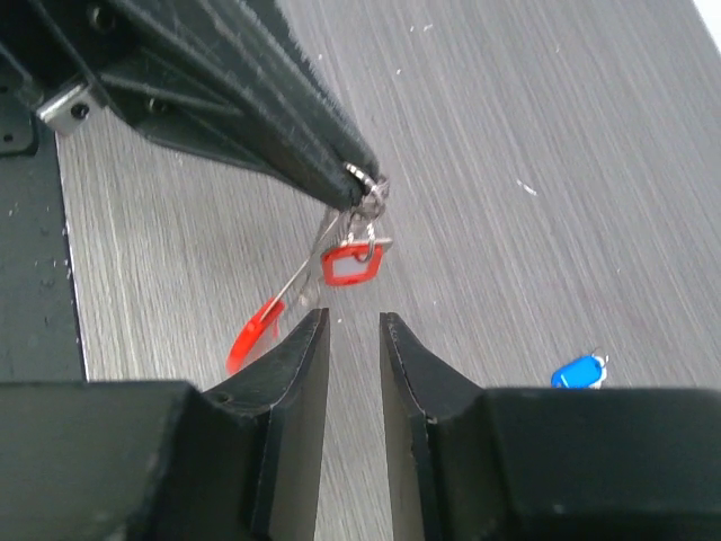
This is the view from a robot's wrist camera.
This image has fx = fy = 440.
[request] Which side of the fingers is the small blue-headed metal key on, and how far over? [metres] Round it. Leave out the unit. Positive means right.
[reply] 0.18
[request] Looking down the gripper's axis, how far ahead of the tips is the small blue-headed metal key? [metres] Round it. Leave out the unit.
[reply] 0.08
